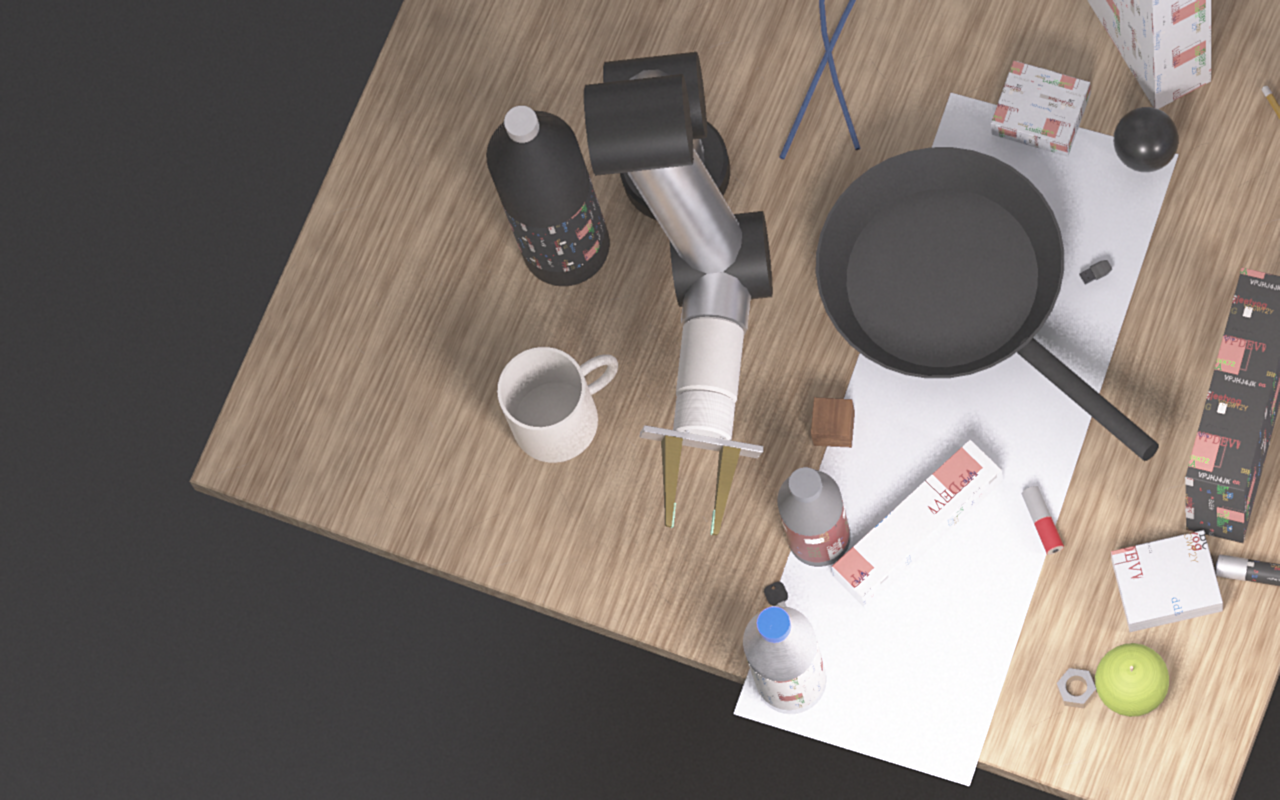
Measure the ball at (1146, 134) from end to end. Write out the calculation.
Actual size: about 6.3 cm
Edges: (1146, 107), (1146, 172)
Size in pixels = 172 - 107 = 65 px
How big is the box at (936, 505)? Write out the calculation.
Actual size: about 18.5 cm
Edges: (846, 589), (988, 458)
Size in pixels = sqrt((988 - 846)^2 + (589 - 458)^2) = 193 px
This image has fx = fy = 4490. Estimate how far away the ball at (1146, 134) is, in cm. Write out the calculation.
Distance = focal length * actual size / size in pixels = 4490 * 6.3 / 65 = 435.2 cm
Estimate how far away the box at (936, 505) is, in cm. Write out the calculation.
Distance = focal length * actual size / size in pixels = 4490 * 18.5 / 193 = 430.4 cm
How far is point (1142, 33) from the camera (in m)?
4.274
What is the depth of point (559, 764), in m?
5.169
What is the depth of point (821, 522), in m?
4.170
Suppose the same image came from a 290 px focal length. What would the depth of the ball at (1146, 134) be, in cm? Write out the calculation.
Distance = focal length * actual size / size in pixels = 290 * 6.3 / 65 = 28.1 cm
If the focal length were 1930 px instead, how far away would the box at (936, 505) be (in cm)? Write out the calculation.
Distance = focal length * actual size / size in pixels = 1930 * 18.5 / 193 = 185.0 cm
